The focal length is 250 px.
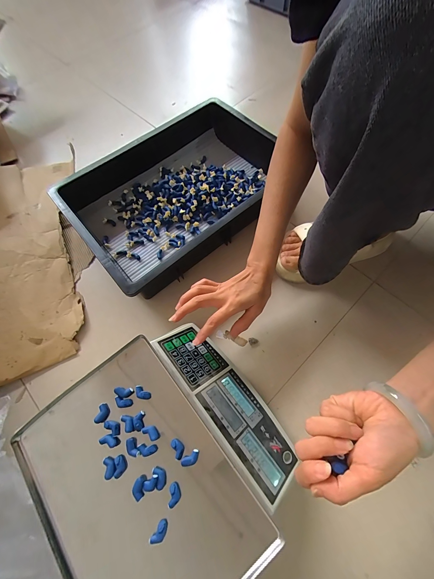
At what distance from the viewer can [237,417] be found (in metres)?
0.35

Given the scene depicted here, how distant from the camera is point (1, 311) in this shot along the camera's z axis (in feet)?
1.62

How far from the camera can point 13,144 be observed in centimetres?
80.7

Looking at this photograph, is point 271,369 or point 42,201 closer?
point 271,369

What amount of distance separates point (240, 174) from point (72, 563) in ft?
2.27

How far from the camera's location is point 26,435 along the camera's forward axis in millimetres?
314

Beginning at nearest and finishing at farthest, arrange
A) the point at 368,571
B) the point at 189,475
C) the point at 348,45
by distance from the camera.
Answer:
1. the point at 348,45
2. the point at 189,475
3. the point at 368,571

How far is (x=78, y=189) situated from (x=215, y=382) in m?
0.49

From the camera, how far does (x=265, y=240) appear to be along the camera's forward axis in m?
0.40

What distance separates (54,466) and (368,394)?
0.36 meters

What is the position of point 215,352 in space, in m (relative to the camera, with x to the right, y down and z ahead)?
(-0.002, 0.104, 0.420)

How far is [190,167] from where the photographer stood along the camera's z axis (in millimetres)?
631

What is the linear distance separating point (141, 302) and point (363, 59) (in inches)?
17.97

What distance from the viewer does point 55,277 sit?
0.53 m

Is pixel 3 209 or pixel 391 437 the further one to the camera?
pixel 3 209

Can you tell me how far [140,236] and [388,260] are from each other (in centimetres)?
53.1

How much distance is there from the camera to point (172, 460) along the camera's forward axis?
30.5 centimetres

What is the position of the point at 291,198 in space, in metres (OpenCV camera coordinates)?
(0.115, -0.140, 0.389)

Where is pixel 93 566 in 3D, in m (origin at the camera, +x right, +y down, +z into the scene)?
(-0.126, 0.282, 0.257)

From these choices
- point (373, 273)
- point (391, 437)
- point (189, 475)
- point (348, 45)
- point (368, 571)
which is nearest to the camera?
point (348, 45)

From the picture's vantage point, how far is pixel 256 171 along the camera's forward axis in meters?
0.61

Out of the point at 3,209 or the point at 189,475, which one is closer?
the point at 189,475

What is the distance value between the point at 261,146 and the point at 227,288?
1.455ft
